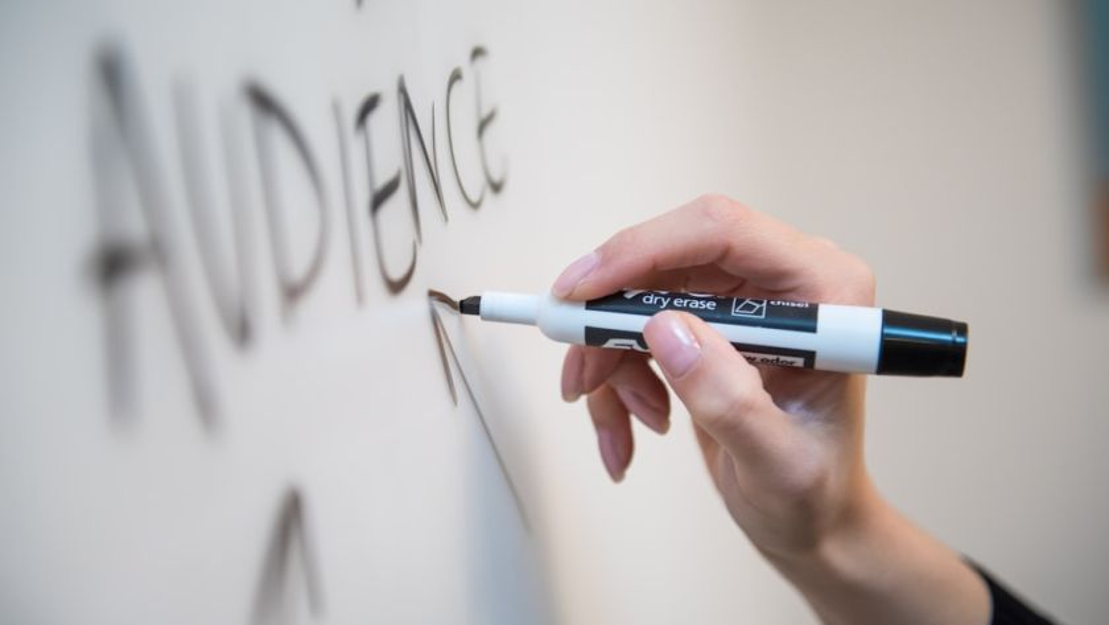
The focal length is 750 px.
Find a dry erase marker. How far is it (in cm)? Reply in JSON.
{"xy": [751, 330], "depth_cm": 18.0}
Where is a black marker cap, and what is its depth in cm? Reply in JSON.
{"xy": [922, 345], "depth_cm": 17.7}
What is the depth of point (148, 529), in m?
0.116
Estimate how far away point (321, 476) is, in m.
0.146
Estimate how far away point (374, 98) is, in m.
0.163
